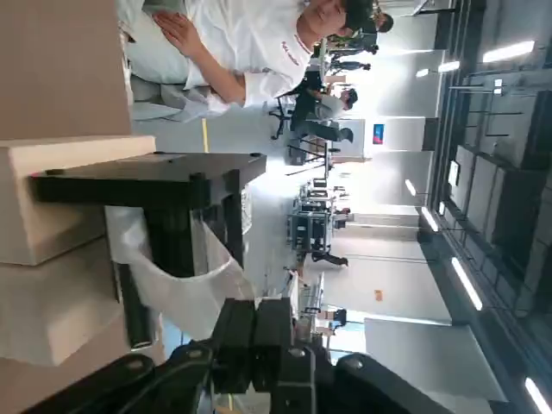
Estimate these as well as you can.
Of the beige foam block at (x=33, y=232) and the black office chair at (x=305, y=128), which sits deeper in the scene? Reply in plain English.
In terms of distance to the camera, between the beige foam block at (x=33, y=232) and the black office chair at (x=305, y=128) the larger belongs to the black office chair.
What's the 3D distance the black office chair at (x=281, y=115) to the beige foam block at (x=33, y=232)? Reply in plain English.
As the crow flies, the black office chair at (x=281, y=115) to the beige foam block at (x=33, y=232) is 182.6 inches.
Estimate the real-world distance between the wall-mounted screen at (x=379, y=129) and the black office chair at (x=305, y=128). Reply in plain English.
The Euclidean distance from the wall-mounted screen at (x=379, y=129) to the black office chair at (x=305, y=128) measures 85.9 inches.
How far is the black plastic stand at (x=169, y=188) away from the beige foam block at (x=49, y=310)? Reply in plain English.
The 3D distance between the black plastic stand at (x=169, y=188) and the beige foam block at (x=49, y=310) comes to 6.6 inches.
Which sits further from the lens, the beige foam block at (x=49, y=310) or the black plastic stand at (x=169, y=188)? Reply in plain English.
Between the black plastic stand at (x=169, y=188) and the beige foam block at (x=49, y=310), the greater distance from the camera belongs to the beige foam block.
